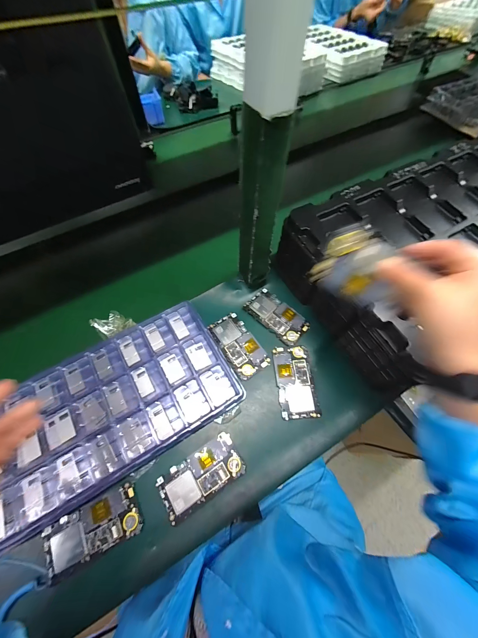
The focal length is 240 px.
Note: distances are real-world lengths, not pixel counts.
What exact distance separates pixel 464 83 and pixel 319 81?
0.490 meters

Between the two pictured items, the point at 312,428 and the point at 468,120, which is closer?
the point at 312,428

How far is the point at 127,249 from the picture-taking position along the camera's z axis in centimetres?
72.5

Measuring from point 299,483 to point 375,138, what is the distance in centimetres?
111.3

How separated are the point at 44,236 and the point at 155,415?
515 mm

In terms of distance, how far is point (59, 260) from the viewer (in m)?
0.616

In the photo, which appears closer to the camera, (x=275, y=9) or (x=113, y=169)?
(x=275, y=9)

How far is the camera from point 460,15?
117.1cm

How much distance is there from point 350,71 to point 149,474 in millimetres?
1501

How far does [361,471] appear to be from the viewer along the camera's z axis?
0.993m

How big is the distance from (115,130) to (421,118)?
1.007 meters

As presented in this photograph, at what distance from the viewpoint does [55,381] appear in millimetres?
397

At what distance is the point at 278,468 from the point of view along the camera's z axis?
1.222ft

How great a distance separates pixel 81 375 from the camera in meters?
0.398

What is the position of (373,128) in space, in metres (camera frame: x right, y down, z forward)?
(0.474, -0.670, 0.839)

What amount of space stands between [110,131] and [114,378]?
21.98 inches

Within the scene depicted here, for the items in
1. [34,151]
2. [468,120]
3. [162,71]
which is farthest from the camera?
[162,71]

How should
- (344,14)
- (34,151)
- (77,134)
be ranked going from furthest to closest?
(344,14) → (77,134) → (34,151)

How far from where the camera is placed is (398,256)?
25.2cm

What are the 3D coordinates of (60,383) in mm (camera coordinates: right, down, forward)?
(-294, 106, 394)

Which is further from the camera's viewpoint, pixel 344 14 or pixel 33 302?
pixel 344 14

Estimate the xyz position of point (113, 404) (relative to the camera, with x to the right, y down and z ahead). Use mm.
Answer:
(-199, 136, 379)

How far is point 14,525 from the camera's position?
313 millimetres
